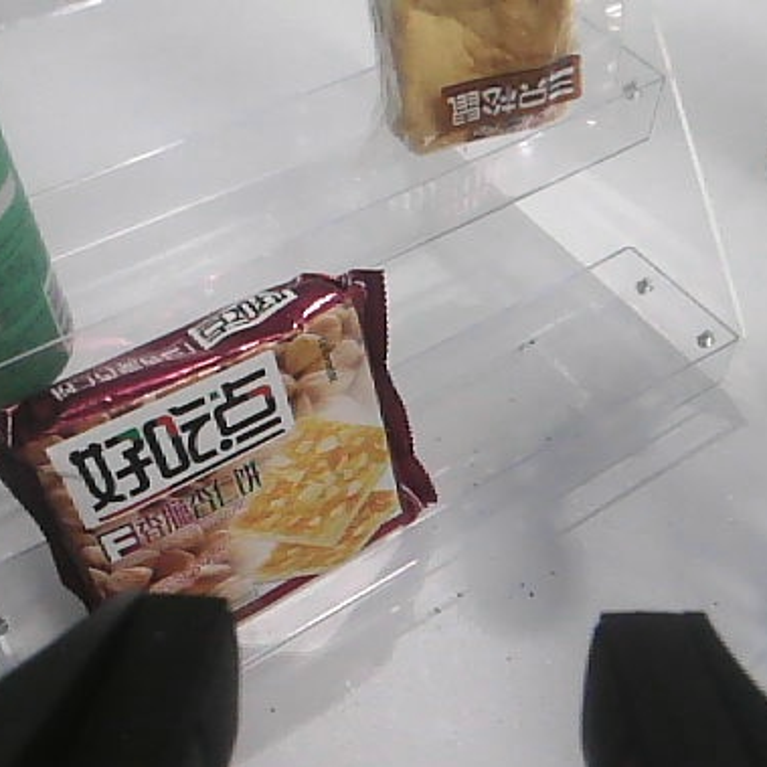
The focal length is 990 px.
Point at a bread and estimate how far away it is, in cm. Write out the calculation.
Position in the image: (476, 71)
Edges: (381, 79), (578, 53)
Apparent size = √((578 − 381)² + (79 − 53)²) = 199 px
Real size ≈ 8.2 cm
Distance = focal length × real size / apparent size = 990 × 8.2 / 199 = 40.8 cm
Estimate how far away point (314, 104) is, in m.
0.63
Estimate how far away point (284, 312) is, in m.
0.35
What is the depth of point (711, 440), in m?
0.47
